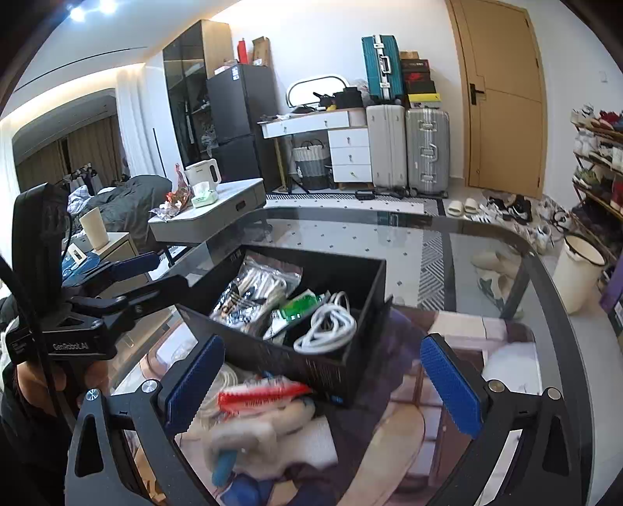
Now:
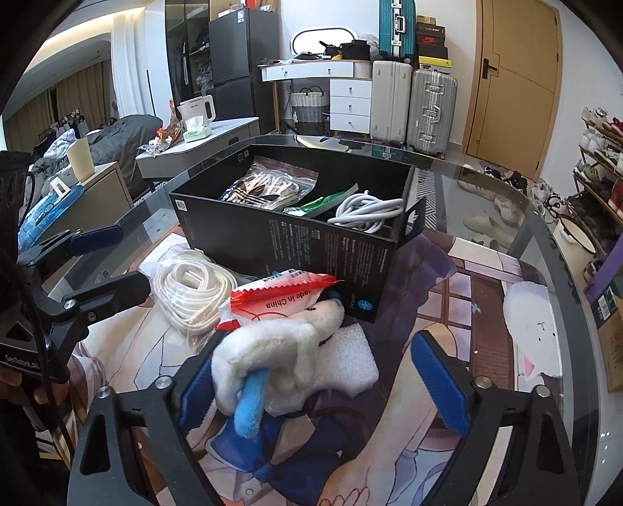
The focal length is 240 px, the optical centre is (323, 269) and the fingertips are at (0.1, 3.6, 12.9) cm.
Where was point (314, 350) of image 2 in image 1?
[271, 441]
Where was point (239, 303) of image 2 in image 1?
[224, 402]
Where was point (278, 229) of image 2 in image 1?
[259, 348]
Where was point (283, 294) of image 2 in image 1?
[259, 398]
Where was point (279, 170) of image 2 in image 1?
[268, 265]
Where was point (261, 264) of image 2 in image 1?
[255, 364]
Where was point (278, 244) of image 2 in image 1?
[262, 356]
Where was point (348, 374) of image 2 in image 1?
[312, 455]
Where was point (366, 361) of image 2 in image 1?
[328, 446]
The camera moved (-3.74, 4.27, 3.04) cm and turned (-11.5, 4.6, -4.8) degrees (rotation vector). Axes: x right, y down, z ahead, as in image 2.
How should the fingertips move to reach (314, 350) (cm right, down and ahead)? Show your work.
Match in image 1: (271, 441)
Lens distortion: too large to triangulate
Depth by eye: about 10.8 cm
Right of the camera: about -0.4 cm
Down from the camera: about 3.8 cm
Offset = (right, down, depth) - fingertips = (-0.4, 3.8, 10.8) - (0.1, 3.6, 12.9) = (-0.5, 0.2, -2.1) cm
Between the fingers? yes
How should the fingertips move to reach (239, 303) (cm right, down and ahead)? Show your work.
Match in image 1: (224, 402)
Lens distortion: too large to triangulate
Depth by eye: about 11.2 cm
Right of the camera: about -4.1 cm
Down from the camera: about 1.7 cm
Offset = (right, down, depth) - fingertips = (-4.1, 1.7, 11.2) - (0.1, 3.6, 12.9) = (-4.2, -1.9, -1.7) cm
Between the fingers? no
